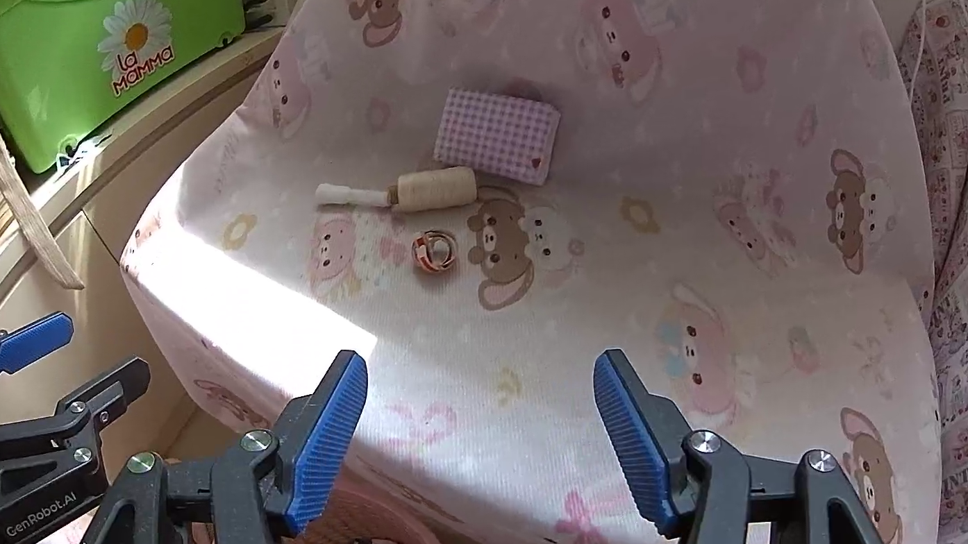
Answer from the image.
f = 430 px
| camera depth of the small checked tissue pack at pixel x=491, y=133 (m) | 0.266 |
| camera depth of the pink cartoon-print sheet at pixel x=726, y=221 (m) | 0.259 |
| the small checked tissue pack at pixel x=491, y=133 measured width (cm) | 5.1 |
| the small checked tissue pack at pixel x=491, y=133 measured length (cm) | 7.5 |
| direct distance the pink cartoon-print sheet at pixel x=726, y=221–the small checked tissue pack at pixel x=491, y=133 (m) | 0.171 |
